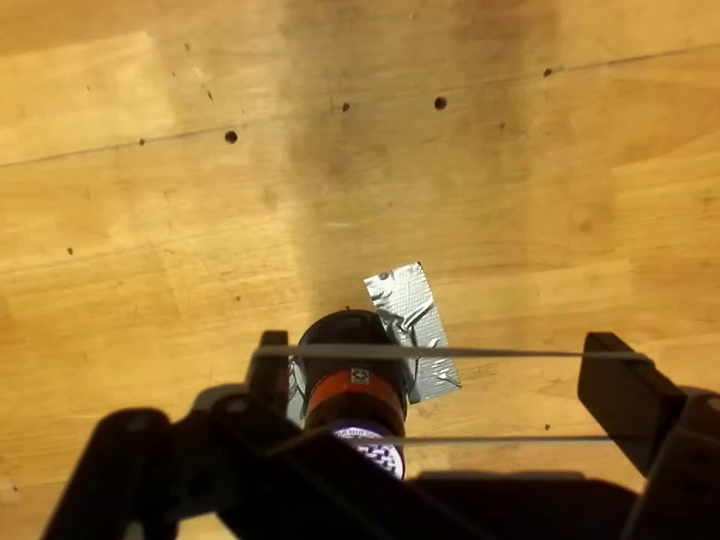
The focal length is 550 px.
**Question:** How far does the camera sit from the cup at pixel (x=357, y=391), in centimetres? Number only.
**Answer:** 37.1

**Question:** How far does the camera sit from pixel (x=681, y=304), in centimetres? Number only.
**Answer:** 46.5

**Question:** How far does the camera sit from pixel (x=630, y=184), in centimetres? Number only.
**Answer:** 42.8

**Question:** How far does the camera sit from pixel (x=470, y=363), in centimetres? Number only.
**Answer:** 48.5

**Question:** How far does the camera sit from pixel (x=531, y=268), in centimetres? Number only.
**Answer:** 45.3

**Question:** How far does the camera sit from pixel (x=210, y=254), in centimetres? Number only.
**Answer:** 44.9

